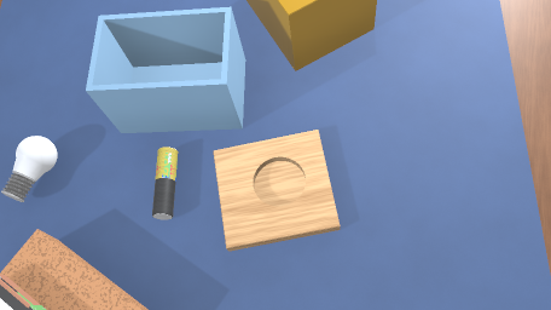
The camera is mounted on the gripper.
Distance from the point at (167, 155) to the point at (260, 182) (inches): 3
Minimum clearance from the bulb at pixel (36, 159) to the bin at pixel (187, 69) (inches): 2
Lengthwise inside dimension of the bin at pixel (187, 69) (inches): 3
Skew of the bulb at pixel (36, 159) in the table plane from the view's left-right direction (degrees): 69
